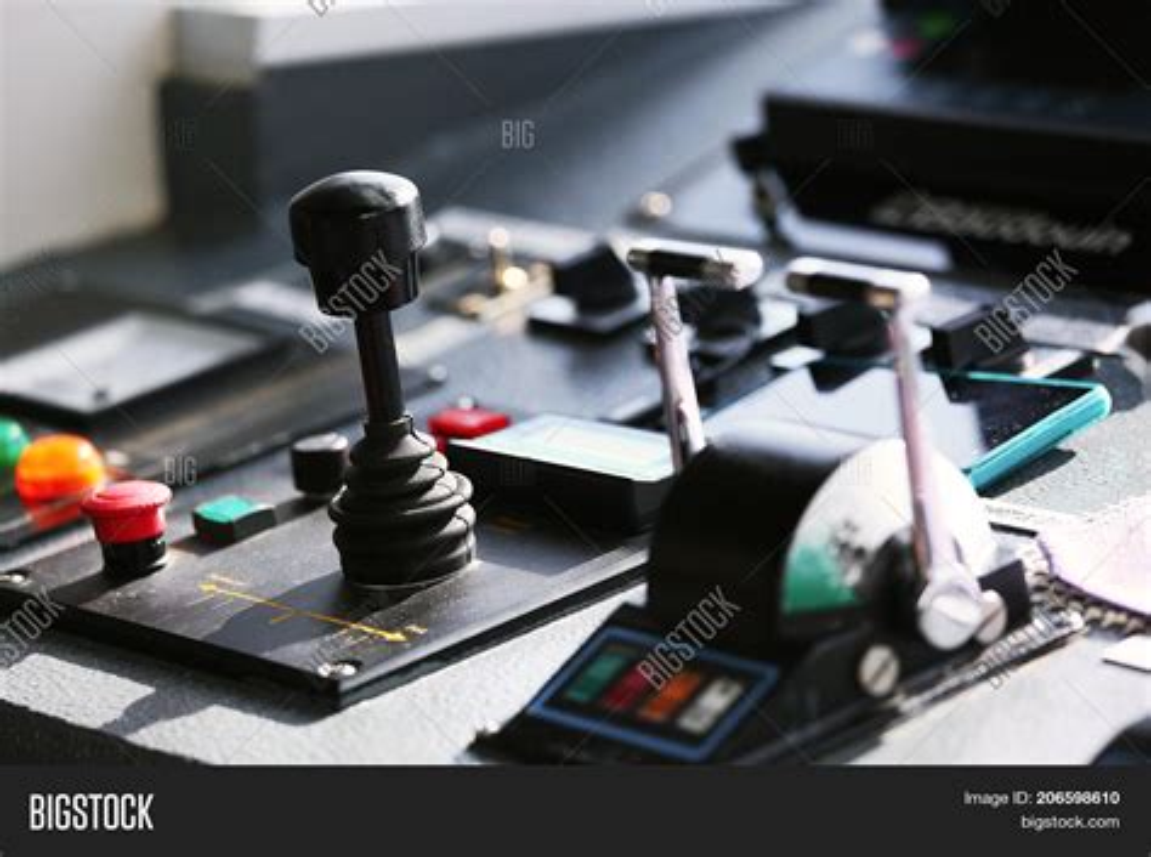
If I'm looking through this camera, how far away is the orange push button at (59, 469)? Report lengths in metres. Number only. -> 1.6
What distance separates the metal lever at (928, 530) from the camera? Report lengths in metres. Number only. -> 1.3
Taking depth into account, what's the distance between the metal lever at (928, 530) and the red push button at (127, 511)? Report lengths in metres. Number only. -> 0.3
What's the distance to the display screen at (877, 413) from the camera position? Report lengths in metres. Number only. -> 1.5
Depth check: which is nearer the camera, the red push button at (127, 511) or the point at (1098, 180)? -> red push button at (127, 511)
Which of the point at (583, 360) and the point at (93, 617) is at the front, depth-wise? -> point at (93, 617)
